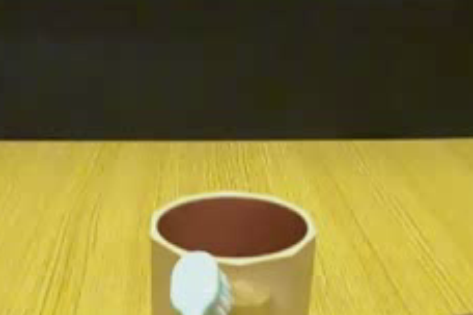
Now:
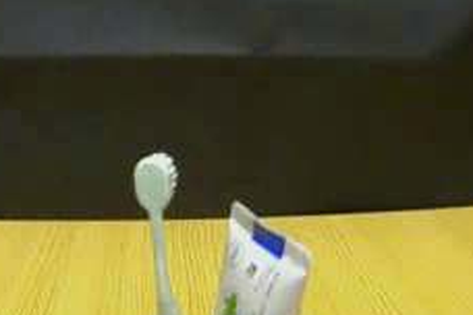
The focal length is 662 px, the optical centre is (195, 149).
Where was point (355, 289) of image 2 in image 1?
[375, 203]
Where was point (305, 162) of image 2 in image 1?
[331, 90]
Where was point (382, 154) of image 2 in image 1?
[401, 86]
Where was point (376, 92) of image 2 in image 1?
[396, 28]
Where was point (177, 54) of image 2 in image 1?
out of view
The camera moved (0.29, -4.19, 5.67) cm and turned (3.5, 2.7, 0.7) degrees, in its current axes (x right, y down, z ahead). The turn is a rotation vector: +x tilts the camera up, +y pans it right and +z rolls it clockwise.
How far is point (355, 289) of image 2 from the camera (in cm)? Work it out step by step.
Same point in image 1: (375, 203)
Lens distortion: too large to triangulate
Depth by eye ≈ 46.9 cm
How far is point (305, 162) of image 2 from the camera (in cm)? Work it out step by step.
Same point in image 1: (331, 90)
Lens distortion: too large to triangulate
Depth by eye ≈ 62.2 cm
